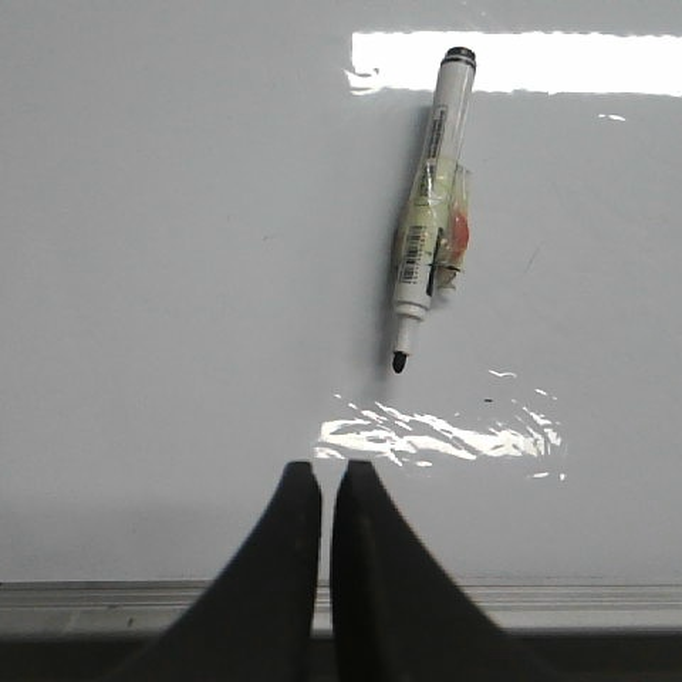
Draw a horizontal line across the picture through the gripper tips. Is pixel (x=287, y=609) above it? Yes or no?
No.
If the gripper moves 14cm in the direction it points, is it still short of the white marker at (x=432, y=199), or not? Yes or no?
yes
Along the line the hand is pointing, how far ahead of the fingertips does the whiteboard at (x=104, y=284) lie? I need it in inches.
The whiteboard at (x=104, y=284) lies ahead of the gripper tips, along the gripper axis, by 6.7in.
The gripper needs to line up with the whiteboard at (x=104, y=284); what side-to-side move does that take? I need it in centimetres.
To line the gripper up with the whiteboard at (x=104, y=284), it needs to move 8.7cm to the left.
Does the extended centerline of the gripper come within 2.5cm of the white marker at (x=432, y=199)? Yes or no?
no
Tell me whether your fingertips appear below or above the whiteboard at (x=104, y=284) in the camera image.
In the camera image, the fingertips are below the whiteboard at (x=104, y=284).
